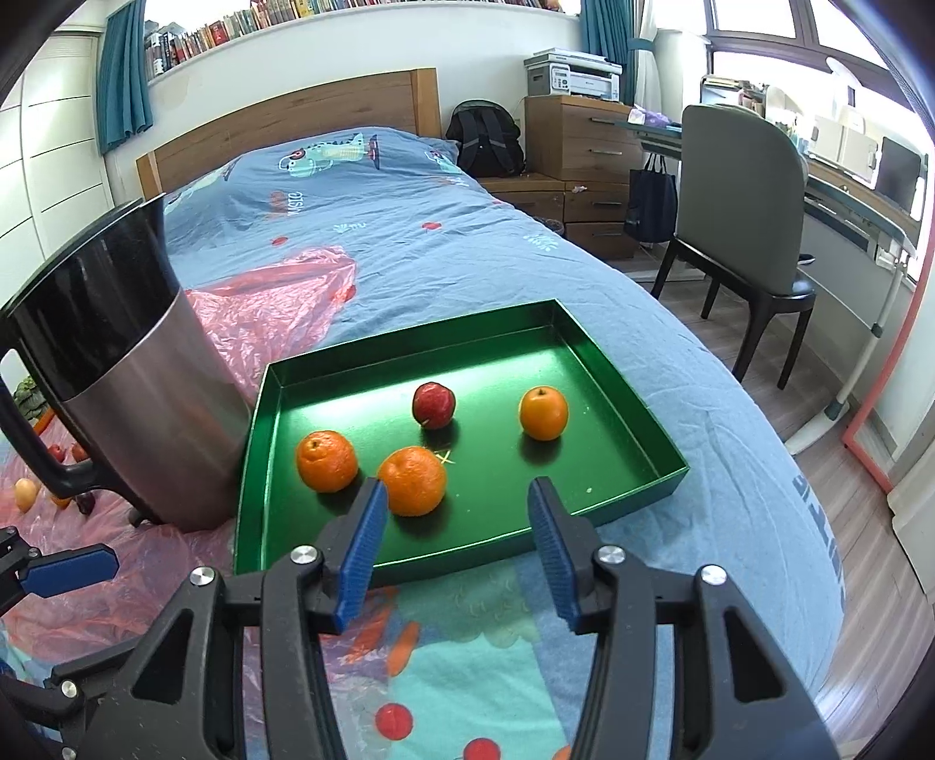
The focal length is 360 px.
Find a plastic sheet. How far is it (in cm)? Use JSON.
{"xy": [264, 315], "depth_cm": 43.0}
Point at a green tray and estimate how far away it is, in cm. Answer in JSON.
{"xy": [612, 463], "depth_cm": 24.2}
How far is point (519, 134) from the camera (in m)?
1.382
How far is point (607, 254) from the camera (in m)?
1.638
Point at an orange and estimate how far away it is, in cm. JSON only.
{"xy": [414, 476], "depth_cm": 21.0}
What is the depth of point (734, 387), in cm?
28.8
